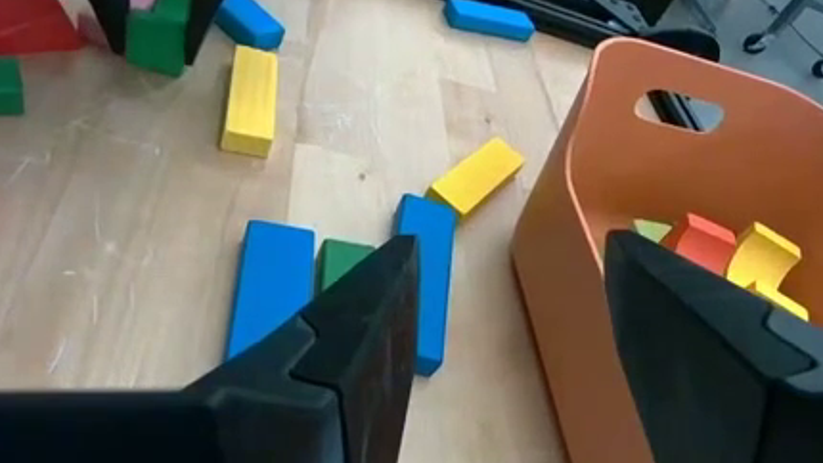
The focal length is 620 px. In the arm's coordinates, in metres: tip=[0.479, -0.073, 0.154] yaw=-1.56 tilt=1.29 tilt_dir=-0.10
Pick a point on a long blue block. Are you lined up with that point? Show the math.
Long blue block: at (471, 16)
Going straight down, the gripper lands: below the image
Gap right in the image ≈ 0.055 m
Gap up in the image ≈ 0.379 m
Image right, in the arm's axes = (cos(yaw), sin(yaw)) = (cos(-1.56), sin(-1.56)) = (0.011, -1.000)
Image up, in the arm's axes = (-sin(yaw), cos(yaw)) = (1.000, 0.011)
Move = gap right × image right + gap up × image up = 0.055 × (0.011, -1.000) + 0.379 × (1.000, 0.011) = (0.380, -0.051) m
Target = tip + move = (0.479, -0.073) + (0.380, -0.051) = (0.859, -0.124) m
Distance to move = √(0.380² + (-0.051)²) = 0.383 m
Lined up (within 0.02 m)? 0.383 ≥ 0.02, so no
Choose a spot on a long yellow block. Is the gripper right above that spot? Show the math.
Long yellow block: at (255, 64)
Going straight down, the gripper lands: below the image
Gap right in the image ≈ -0.077 m
Gap up in the image ≈ 0.227 m
Image right, in the arm's axes = (cos(yaw), sin(yaw)) = (cos(-1.56), sin(-1.56)) = (0.011, -1.000)
Image up, in the arm's axes = (-sin(yaw), cos(yaw)) = (1.000, 0.011)
Move = gap right × image right + gap up × image up = -0.077 × (0.011, -1.000) + 0.227 × (1.000, 0.011) = (0.226, 0.079) m
Target = tip + move = (0.479, -0.073) + (0.226, 0.079) = (0.705, 0.006) m
Distance to move = √(0.226² + 0.079²) = 0.239 m
Lined up (within 0.02 m)? 0.239 ≥ 0.02, so no
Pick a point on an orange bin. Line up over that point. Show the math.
Orange bin: at (781, 169)
Going straight down, the gripper lands: below the image
Gap right in the image ≈ 0.224 m
Gap up in the image ≈ 0.206 m
Image right, in the arm's axes = (cos(yaw), sin(yaw)) = (cos(-1.56), sin(-1.56)) = (0.011, -1.000)
Image up, in the arm's axes = (-sin(yaw), cos(yaw)) = (1.000, 0.011)
Move = gap right × image right + gap up × image up = 0.224 × (0.011, -1.000) + 0.206 × (1.000, 0.011) = (0.208, -0.222) m
Target = tip + move = (0.479, -0.073) + (0.208, -0.222) = (0.687, -0.295) m
Distance to move = √(0.208² + (-0.222)²) = 0.304 m
Lined up to begin with (within 0.02 m)? 0.304 ≥ 0.02, so no
